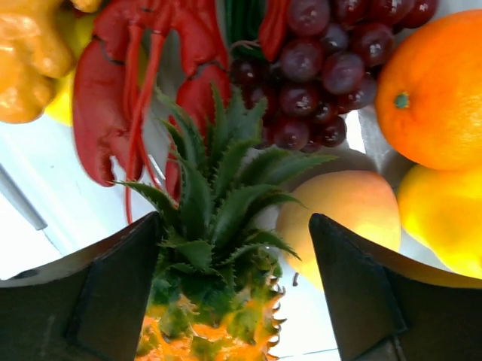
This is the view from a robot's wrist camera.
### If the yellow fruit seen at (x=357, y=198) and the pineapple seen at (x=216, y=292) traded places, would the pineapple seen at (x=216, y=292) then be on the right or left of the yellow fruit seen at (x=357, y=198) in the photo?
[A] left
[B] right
[B] right

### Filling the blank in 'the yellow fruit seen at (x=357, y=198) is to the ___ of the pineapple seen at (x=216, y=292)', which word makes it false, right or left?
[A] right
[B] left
[B] left

